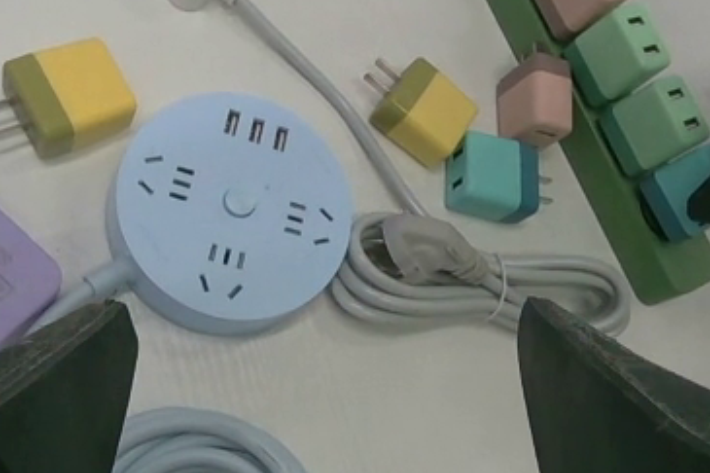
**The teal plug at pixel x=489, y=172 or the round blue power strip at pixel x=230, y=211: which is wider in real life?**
round blue power strip

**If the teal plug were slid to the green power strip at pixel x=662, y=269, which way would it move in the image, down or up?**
down

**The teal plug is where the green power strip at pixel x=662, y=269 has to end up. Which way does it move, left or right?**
left

